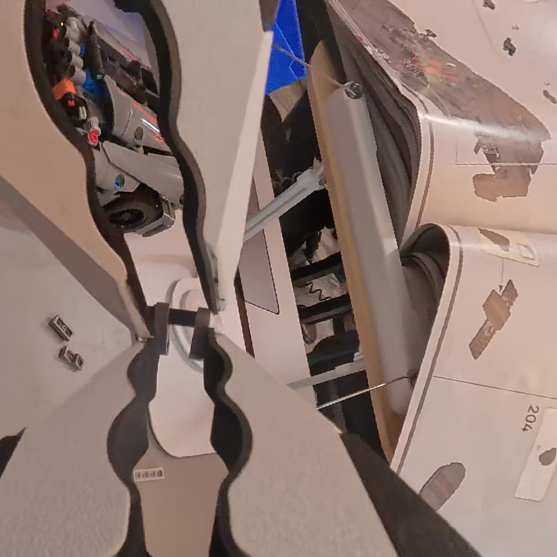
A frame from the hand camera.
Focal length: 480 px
Q1. Which is nearer to us in this shot, the point at 243,23 or the point at 140,207?
A1. the point at 243,23

Q2. Identify whichever of the point at 259,53 and the point at 395,122 lies farther from the camera.
A2. the point at 395,122

Q3. Distance between the point at 140,207 and the point at 259,53 please
A3. 247 mm

Q4. Report the depth value at the point at 502,367.
A4. 280 mm

Q5. please estimate depth for the point at 300,236
A5. 2209 mm

Q6. distance from camera to the point at 20,266?
A6. 268 mm

